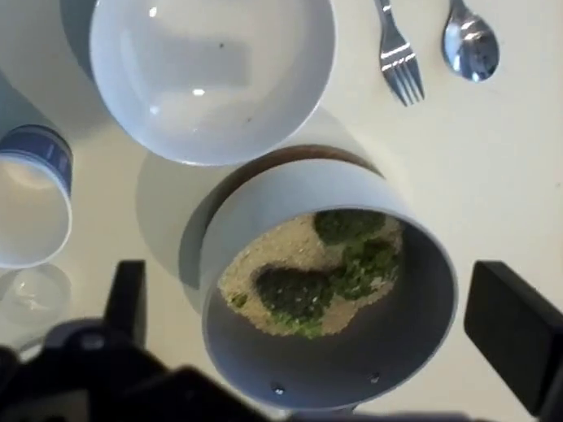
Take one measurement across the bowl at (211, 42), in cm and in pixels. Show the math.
Real size ≈ 18.0 cm
Edge pixels: (89, 43), (334, 43)
Apparent size = 334 − 89 = 245 px
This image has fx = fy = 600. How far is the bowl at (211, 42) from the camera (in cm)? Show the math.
Distance = focal length × real size / apparent size = 600 × 18.0 / 245 = 44.1 cm
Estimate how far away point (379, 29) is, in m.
0.481
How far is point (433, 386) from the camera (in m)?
0.674
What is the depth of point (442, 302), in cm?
47.3
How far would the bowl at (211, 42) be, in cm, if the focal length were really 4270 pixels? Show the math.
Distance = focal length × real size / apparent size = 4270 × 18.0 / 245 = 313.7 cm
